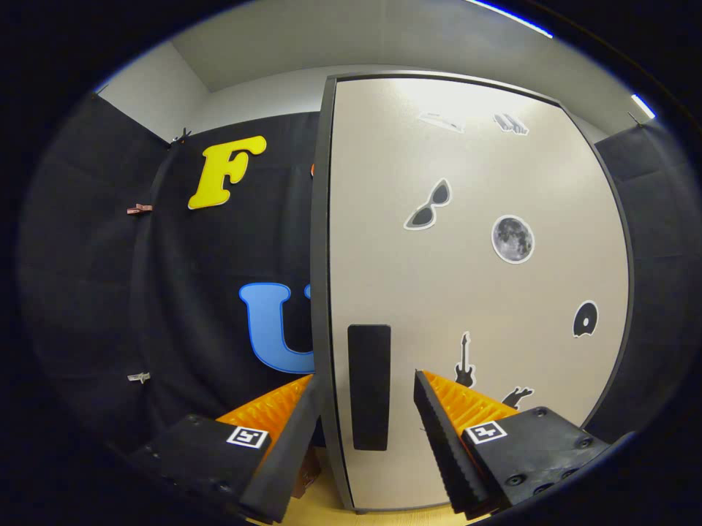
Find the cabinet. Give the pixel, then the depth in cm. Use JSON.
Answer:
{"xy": [477, 292], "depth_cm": 17.0}

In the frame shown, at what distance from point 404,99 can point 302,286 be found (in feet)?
1.828

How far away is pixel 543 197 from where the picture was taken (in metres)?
0.166

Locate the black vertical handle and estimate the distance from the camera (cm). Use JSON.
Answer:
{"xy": [368, 386], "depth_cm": 16.0}

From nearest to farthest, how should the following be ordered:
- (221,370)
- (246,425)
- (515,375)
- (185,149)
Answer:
1. (246,425)
2. (515,375)
3. (221,370)
4. (185,149)

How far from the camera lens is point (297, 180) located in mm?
672

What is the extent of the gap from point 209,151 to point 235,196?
311 millimetres

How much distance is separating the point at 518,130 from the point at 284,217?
2.021 feet

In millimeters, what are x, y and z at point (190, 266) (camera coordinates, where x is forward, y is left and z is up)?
(635, 524, -8)

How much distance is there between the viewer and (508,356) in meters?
0.156

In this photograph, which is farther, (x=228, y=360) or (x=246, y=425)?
(x=228, y=360)

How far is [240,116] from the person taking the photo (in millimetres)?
767

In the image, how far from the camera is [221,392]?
59.1cm

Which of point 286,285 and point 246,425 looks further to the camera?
point 286,285

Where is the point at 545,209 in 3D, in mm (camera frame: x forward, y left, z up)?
(165, -188, 62)

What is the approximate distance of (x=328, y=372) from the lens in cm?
17.9

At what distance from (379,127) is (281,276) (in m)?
0.526

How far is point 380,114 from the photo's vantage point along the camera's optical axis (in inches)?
8.15

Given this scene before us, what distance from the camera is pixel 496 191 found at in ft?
0.579
